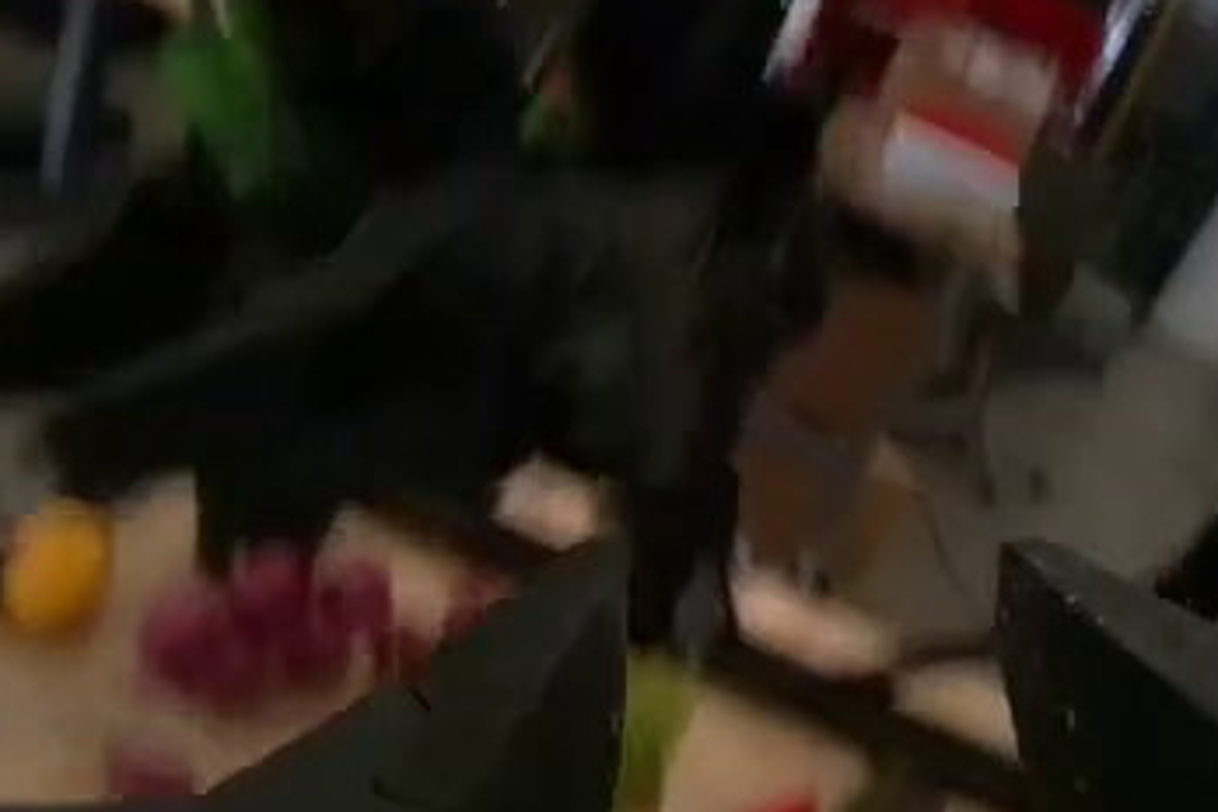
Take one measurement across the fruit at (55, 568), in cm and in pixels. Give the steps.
True span ≈ 5.8 cm
Endpoints: (8, 553), (107, 586)
Span in pixels = √((107 - 8)² + (586 - 553)²) = 104 px
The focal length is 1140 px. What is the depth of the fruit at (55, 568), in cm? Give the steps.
Distance from the camera = focal length × true span / span in pixels = 1140 × 5.8 / 104 = 63.6 cm
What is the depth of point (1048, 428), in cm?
494.3
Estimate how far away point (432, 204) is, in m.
0.242
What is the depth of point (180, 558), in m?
0.773
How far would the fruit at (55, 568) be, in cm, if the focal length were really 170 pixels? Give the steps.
Distance from the camera = focal length × true span / span in pixels = 170 × 5.8 / 104 = 9.5 cm
